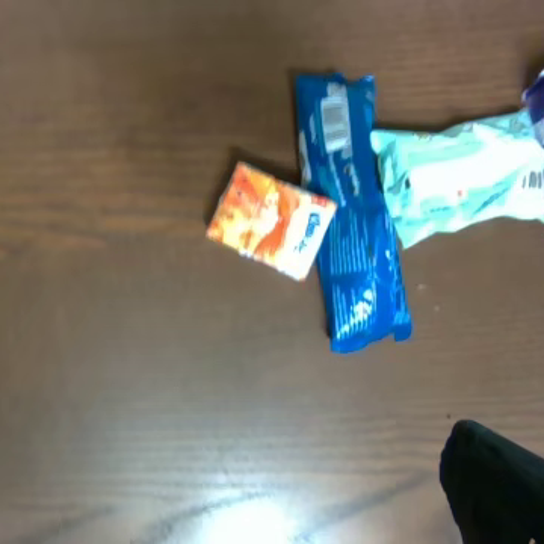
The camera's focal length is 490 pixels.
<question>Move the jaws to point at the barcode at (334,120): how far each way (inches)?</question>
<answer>Right 3.3 inches and up 0.9 inches.</answer>
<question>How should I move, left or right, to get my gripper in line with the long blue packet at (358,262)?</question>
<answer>Right.</answer>
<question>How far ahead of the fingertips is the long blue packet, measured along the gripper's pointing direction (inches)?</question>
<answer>Approximately 8.3 inches.</answer>
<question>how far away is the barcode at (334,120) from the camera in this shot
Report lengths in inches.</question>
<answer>Approximately 12.5 inches.</answer>
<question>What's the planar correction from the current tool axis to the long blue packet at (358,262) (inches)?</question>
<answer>Right 3.8 inches and down 2.3 inches.</answer>
